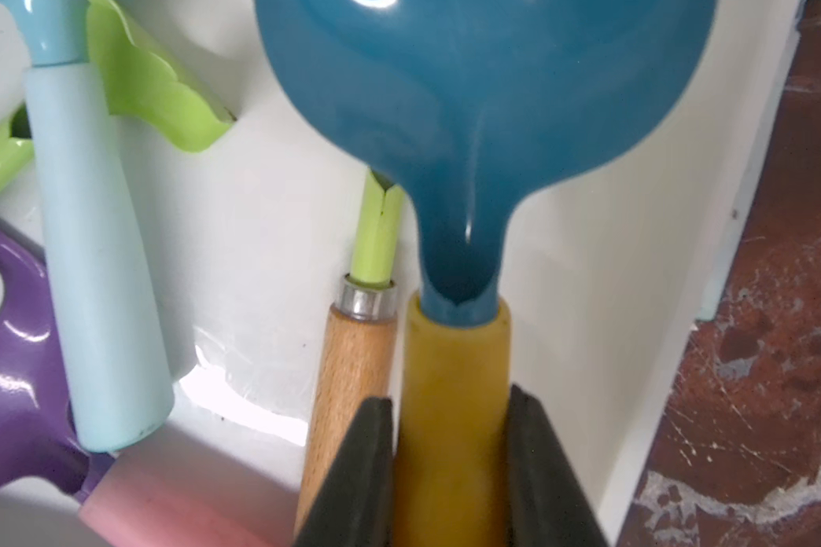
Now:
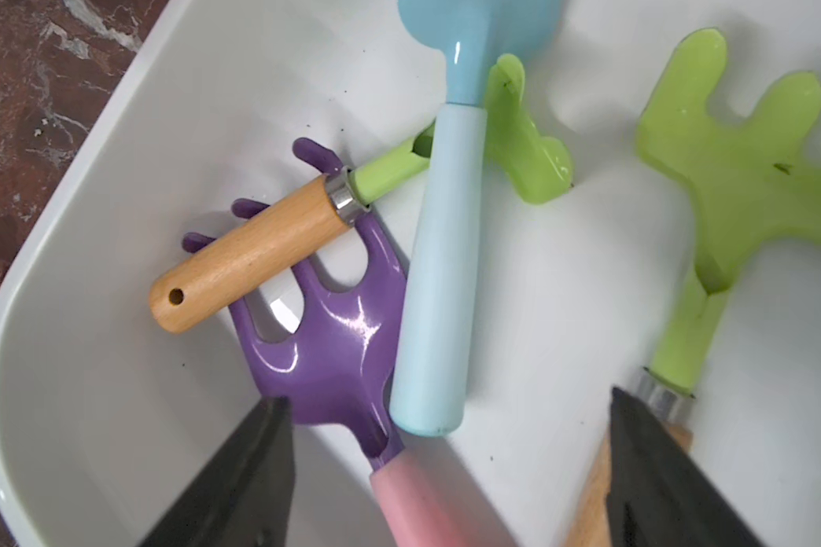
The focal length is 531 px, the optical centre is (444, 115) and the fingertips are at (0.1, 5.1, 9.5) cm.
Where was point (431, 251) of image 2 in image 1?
[70, 251]
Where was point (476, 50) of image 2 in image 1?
out of view
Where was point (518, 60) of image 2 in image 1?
out of view
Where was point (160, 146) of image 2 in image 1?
out of view
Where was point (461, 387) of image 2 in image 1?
[161, 372]
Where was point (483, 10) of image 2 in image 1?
out of view
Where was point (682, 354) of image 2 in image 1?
[375, 253]
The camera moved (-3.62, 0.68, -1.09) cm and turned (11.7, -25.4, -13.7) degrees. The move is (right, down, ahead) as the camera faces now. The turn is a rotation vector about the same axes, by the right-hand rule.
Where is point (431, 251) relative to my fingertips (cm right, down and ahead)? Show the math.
In image 1: (70, 251)
Lens distortion: small
Without the rotation = (70, 251) rotated by (-11.7, 25.4, 13.7) degrees = (312, 280)
Parallax in x = 312 − 431 = -119 px
Pixels from centre = 312 − 444 = -132 px
Depth = (focal length × move right − pixels from centre × move ahead) / parallax = (531 × (-3.62) − (-132) × (-1.09)) / (-119) = (-1922.22 − 143.88) / (-119) = -2066.1 / (-119) = 17.4 cm
Right of the camera ≈ -0.4 cm
Down from the camera ≈ 4.1 cm
Offset = (right, down, depth) − fingertips = (-0.4, 4.1, 17.4) − (0.1, 5.1, 9.5) = (-0.5, -1.0, 7.9) cm
Would closing now pinch that exact spot? no
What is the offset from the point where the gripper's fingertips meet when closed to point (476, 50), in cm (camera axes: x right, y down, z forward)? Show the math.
In image 1: out of view, so can't triangulate
Depth ≈ 17.6 cm
Right of the camera ≈ 1.1 cm
Down from the camera ≈ -2.0 cm
Offset = (right, down, depth) − fingertips = (1.1, -2.0, 17.6) − (0.1, 5.1, 9.5) = (1.0, -7.1, 8.1) cm
Would closing now pinch that exact spot? no
